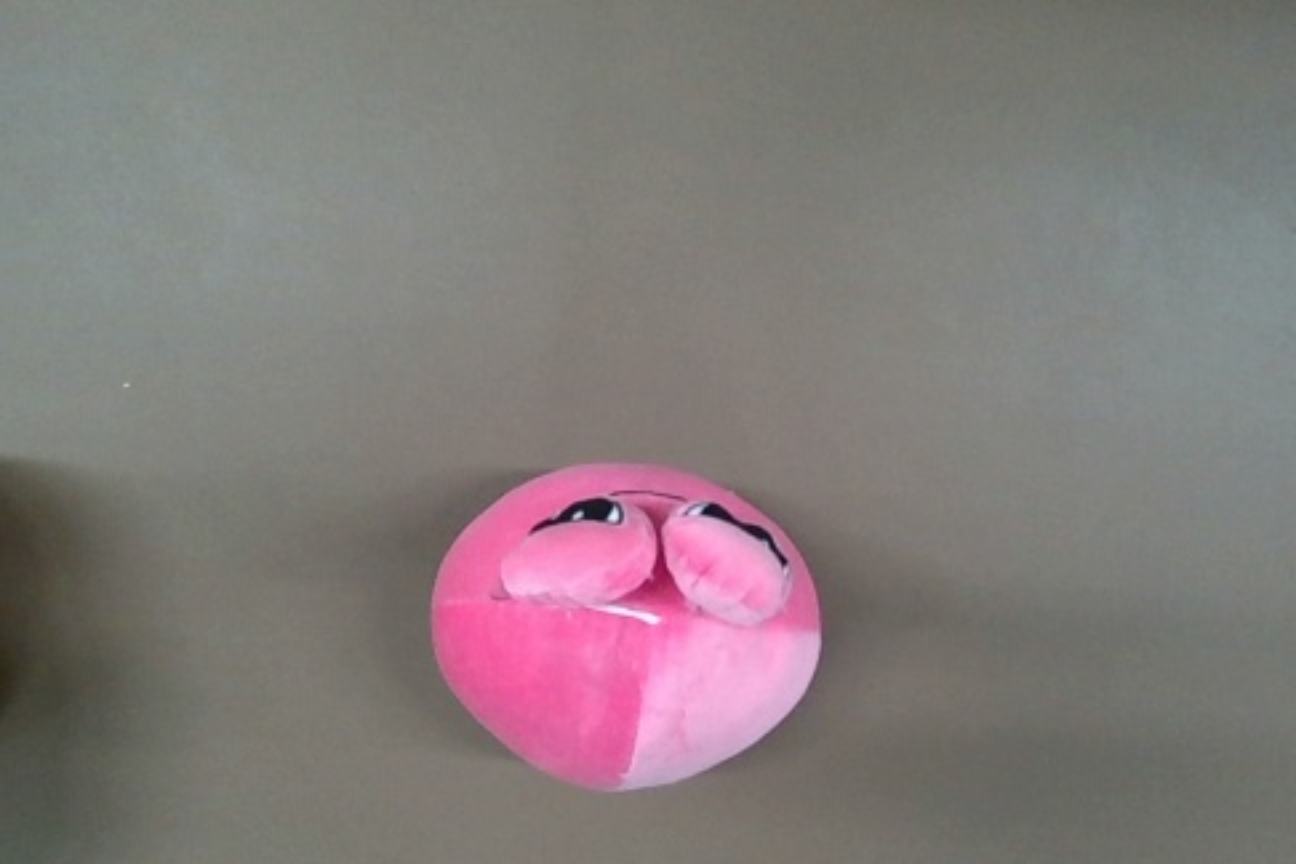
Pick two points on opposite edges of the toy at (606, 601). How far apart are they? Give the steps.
Real size: about 16.5 cm
Edges: (501, 496), (750, 745)
Size in the image = sqrt((750 - 501)^2 + (745 - 496)^2) = 352 px
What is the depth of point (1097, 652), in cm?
58.1
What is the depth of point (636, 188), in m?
0.527
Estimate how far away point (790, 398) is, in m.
0.549
